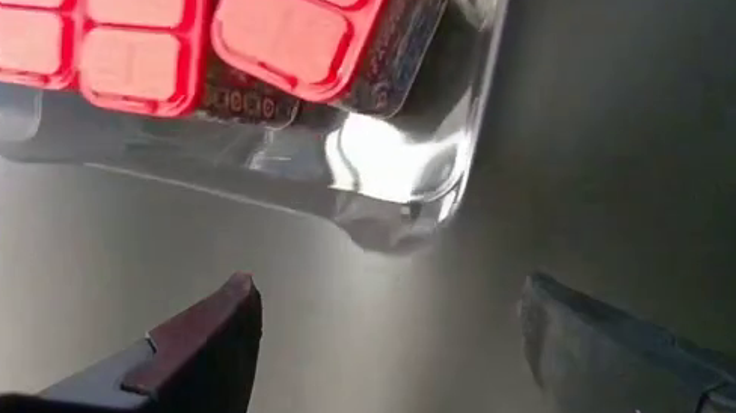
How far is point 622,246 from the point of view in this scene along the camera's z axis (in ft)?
0.654

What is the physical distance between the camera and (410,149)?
0.216m

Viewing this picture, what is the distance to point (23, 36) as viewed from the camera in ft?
0.525

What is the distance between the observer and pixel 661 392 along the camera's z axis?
65 mm

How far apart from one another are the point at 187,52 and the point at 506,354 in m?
0.176

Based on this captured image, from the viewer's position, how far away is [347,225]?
23.0 cm

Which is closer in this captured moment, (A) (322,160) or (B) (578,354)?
(B) (578,354)

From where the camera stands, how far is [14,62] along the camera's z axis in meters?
0.163

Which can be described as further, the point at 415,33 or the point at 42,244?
the point at 42,244

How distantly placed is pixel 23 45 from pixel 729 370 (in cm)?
20.5

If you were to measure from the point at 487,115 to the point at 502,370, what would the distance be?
0.111m

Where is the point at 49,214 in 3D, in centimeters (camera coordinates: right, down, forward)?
(-19.2, 0.5, 28.2)

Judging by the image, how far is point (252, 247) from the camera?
9.69 inches

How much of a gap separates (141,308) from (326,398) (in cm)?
11.8

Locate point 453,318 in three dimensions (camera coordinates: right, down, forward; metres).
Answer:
(0.038, 0.051, 0.221)

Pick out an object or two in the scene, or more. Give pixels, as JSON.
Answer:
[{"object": "clear tub", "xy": [453, 165]}]

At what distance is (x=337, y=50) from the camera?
5.11 inches
